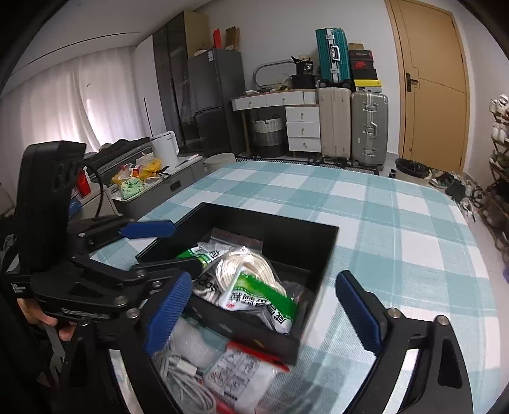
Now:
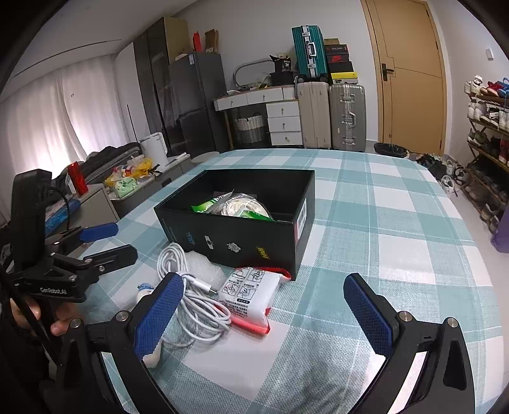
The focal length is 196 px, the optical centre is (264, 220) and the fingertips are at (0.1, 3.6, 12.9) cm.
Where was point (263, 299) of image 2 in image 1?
[253, 398]
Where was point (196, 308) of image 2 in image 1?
[181, 386]
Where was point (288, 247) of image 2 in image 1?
[288, 346]
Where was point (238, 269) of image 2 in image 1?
[229, 352]
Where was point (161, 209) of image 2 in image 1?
[142, 260]
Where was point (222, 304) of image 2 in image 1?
[209, 391]
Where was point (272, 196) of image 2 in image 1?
[283, 246]
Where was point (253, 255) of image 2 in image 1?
[247, 340]
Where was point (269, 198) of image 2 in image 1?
[278, 247]
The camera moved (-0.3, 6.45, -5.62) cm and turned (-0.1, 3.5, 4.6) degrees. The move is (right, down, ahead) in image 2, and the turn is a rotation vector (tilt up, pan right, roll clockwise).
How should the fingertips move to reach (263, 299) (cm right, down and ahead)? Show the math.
In image 1: (253, 398)
Lens distortion: too large to triangulate
Estimated depth ≈ 15.4 cm
Right of the camera ≈ -0.1 cm
Down from the camera ≈ 6.6 cm
Offset = (right, down, depth) − fingertips = (-0.1, 6.6, 15.4) − (0.1, 3.6, 12.9) = (-0.2, 3.0, 2.5) cm
Between the fingers? no
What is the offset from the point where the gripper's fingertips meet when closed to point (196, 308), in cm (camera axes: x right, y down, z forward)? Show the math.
In image 1: (181, 386)
Lens distortion: too large to triangulate
Estimated depth ≈ 14.8 cm
Right of the camera ≈ -5.8 cm
Down from the camera ≈ 7.4 cm
Offset = (right, down, depth) − fingertips = (-5.8, 7.4, 14.8) − (0.1, 3.6, 12.9) = (-5.9, 3.8, 1.9) cm
Between the fingers? no
